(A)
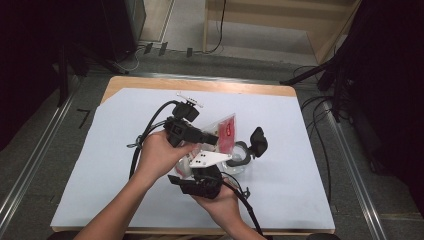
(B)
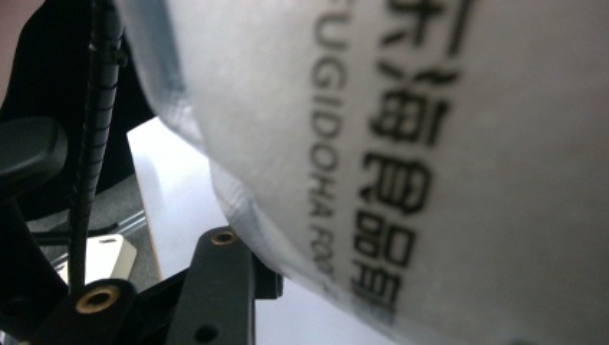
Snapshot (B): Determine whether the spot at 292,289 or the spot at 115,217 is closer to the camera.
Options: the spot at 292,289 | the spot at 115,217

the spot at 292,289

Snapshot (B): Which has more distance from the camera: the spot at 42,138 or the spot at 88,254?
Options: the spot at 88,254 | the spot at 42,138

the spot at 88,254

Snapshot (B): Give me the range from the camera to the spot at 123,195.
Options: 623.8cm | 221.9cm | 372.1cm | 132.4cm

132.4cm

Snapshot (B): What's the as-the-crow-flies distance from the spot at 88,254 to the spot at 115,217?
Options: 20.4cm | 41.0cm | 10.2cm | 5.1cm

20.4cm

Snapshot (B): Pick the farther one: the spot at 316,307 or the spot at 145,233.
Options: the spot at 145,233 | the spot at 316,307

the spot at 145,233

